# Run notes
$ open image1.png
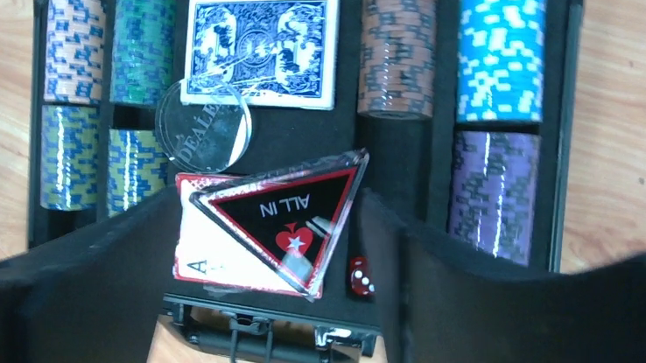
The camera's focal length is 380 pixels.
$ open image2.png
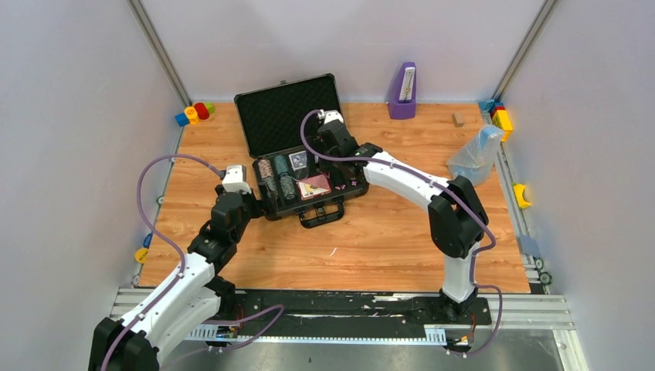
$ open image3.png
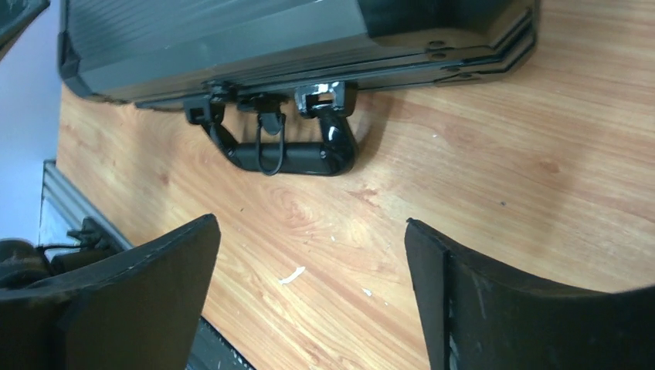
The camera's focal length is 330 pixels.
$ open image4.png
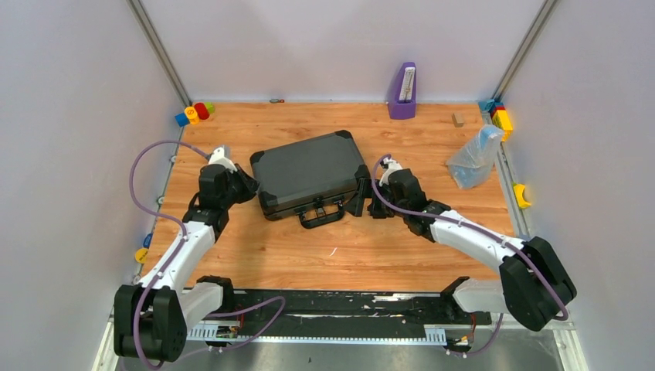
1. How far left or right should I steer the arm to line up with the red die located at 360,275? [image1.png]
0.049 metres right
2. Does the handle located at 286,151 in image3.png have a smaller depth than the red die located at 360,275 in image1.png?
no
